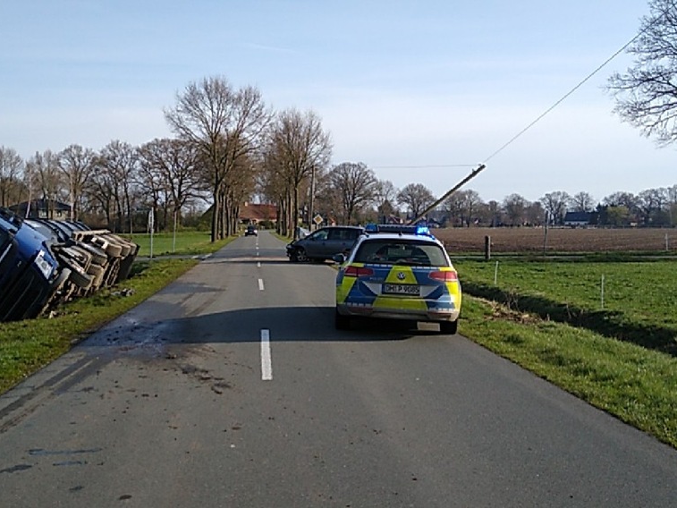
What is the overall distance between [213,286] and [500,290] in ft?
24.2

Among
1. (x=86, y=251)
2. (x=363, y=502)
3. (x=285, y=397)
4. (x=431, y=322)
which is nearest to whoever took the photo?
(x=363, y=502)

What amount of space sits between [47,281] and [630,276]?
1833cm

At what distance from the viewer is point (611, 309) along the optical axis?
1650 cm

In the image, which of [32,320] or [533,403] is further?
[32,320]

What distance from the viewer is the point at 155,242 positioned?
66.4 metres

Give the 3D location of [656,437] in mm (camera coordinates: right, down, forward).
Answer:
(2488, 1443, 6569)

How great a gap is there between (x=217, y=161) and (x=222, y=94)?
177 inches

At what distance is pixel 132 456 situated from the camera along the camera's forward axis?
221 inches

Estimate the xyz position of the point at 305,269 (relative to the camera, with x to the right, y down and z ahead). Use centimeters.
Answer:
(-119, 56, 2878)

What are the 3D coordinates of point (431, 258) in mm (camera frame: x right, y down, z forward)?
(1373, 73, 12173)

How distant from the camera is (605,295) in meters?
19.6

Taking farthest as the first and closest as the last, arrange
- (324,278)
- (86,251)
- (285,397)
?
(324,278), (86,251), (285,397)

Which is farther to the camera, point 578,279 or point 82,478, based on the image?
point 578,279

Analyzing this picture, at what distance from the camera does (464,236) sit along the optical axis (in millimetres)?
75673

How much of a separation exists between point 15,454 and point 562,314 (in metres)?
13.3

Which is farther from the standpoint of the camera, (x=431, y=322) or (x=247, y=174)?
(x=247, y=174)

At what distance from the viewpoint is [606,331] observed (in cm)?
1503

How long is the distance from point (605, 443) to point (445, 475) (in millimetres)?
1647

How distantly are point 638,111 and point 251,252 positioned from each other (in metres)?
21.0

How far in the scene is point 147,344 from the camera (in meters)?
10.9

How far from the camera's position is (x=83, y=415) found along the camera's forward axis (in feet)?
22.4

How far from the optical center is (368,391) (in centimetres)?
807
